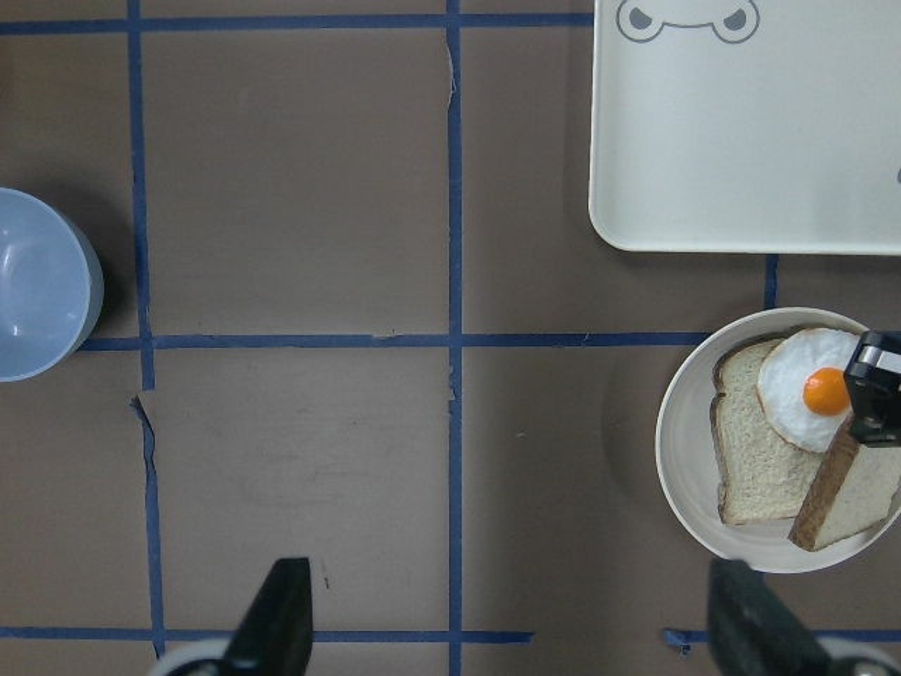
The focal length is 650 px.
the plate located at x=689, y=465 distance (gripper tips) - 0.38 metres
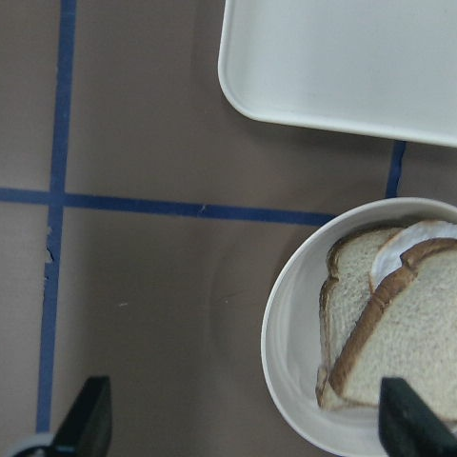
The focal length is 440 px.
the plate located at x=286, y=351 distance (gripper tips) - 0.18 metres
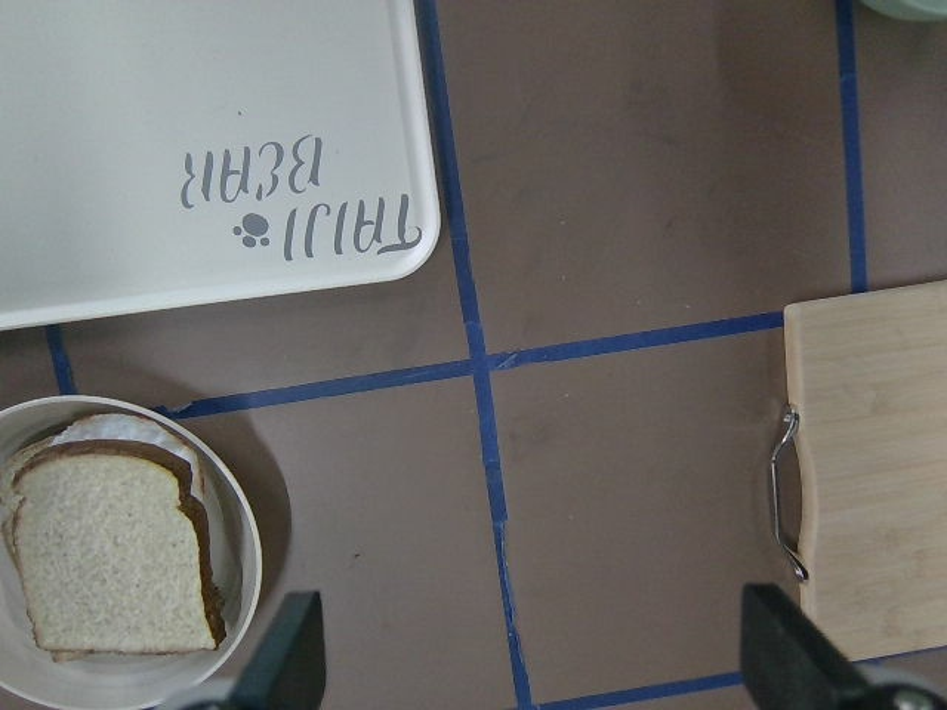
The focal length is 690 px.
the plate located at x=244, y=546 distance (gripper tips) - 0.31 metres
